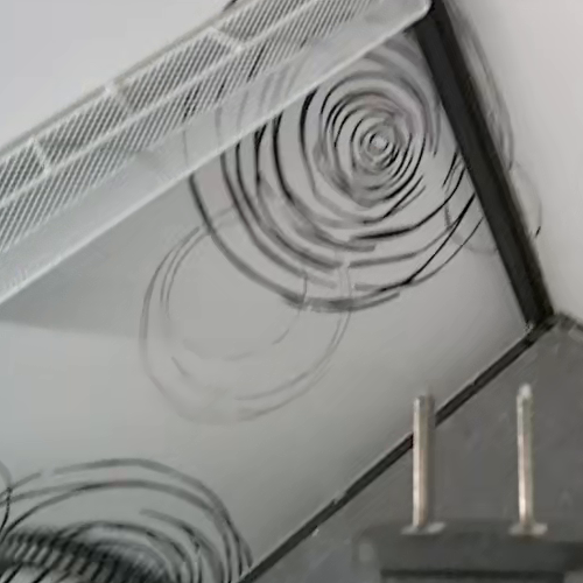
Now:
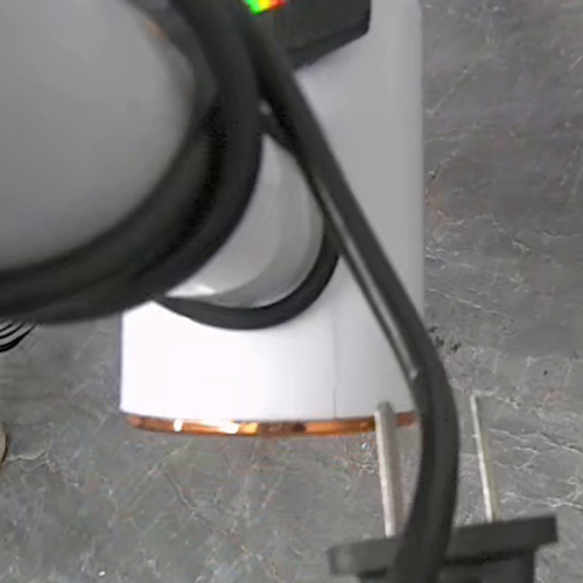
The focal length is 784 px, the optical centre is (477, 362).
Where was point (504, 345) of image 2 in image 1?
out of view
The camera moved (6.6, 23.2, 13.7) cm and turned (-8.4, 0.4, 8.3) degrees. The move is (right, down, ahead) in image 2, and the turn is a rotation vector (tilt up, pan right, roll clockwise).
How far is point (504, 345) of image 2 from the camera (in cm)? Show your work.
In image 1: out of view, so can't triangulate
Depth ≈ 38.1 cm
